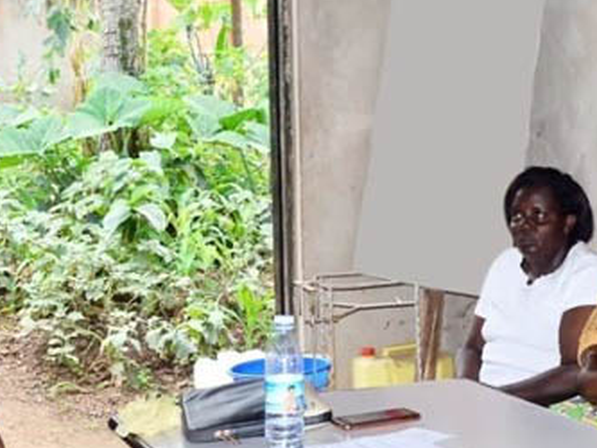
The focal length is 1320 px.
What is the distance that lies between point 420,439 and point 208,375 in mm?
553

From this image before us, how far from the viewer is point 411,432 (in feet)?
7.82

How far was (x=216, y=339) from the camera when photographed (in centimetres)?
642

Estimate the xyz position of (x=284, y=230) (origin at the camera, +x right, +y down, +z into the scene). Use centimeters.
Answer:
(-5, 2, 524)

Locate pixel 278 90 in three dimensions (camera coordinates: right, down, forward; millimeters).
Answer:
(-76, -526, 5187)

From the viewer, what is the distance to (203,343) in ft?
21.1

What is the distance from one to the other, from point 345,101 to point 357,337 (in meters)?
0.95

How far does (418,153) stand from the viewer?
4.84 metres

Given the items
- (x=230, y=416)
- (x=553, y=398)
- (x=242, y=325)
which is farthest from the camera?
(x=242, y=325)

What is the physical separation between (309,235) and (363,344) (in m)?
0.50

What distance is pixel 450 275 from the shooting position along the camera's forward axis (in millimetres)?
4625

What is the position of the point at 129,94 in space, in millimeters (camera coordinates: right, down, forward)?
(-795, -617, 6283)

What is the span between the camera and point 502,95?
446 centimetres

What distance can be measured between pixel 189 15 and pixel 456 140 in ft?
7.01

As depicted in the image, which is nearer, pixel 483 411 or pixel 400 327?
pixel 483 411

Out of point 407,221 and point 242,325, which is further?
point 242,325

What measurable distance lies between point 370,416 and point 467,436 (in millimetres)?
221

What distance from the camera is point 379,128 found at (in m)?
5.08

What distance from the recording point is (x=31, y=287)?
21.7ft

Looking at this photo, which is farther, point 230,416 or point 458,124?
point 458,124

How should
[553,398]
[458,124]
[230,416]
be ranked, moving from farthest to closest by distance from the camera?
[458,124] → [553,398] → [230,416]

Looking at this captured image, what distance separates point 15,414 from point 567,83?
327 cm

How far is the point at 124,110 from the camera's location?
6250 millimetres
